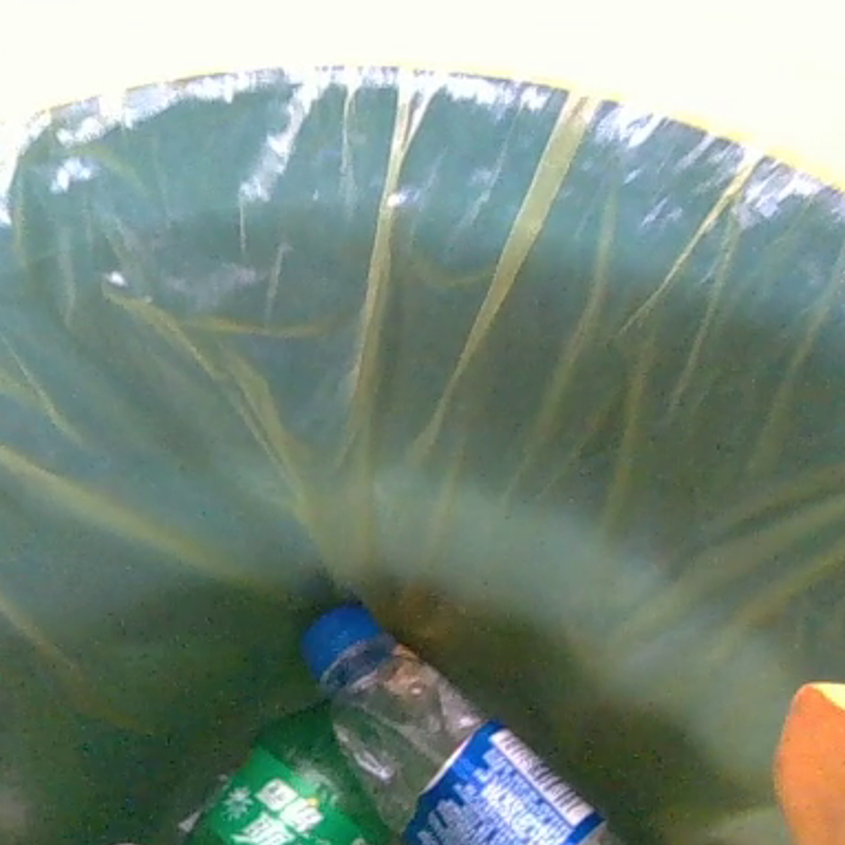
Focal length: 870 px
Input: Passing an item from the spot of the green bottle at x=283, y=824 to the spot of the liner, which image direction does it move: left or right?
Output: right
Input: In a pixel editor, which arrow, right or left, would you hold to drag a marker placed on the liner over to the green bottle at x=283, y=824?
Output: left
